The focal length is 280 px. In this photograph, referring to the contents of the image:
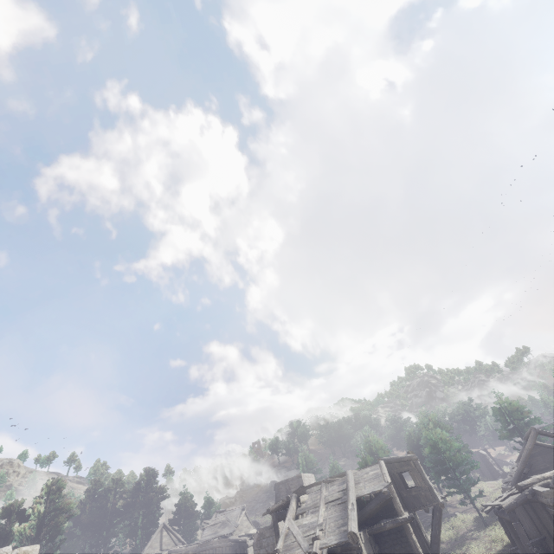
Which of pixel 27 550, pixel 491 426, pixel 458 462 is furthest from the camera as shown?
pixel 491 426

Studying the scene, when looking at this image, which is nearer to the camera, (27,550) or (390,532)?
(27,550)

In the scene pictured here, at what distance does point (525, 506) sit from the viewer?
21578mm

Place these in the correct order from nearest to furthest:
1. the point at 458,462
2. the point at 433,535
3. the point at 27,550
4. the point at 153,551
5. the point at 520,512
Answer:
the point at 27,550 → the point at 433,535 → the point at 520,512 → the point at 458,462 → the point at 153,551

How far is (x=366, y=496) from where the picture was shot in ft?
56.4

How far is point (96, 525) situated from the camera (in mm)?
49219

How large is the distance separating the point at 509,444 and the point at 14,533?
9142 cm

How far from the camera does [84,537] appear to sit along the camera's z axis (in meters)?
47.9

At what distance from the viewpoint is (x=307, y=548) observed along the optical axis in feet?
49.6

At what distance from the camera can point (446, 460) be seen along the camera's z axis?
101ft

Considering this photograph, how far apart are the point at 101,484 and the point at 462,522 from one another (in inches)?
2697

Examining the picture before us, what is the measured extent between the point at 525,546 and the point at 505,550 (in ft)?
26.5

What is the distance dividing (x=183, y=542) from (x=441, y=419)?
72297 mm

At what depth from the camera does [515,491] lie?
20.4 m

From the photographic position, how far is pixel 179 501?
6925 cm

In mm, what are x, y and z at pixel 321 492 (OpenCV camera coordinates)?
(3136, 15131, 19484)

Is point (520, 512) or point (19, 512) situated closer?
point (520, 512)

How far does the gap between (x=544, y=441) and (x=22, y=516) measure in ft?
216

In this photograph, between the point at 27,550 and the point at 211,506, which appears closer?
the point at 27,550

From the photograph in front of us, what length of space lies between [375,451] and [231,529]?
21919 millimetres

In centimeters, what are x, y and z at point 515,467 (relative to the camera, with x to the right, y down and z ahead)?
(2155, 1717, 2503)

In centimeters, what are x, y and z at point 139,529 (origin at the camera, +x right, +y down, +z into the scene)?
(-2515, 4626, 5078)

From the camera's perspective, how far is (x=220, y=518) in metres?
39.9
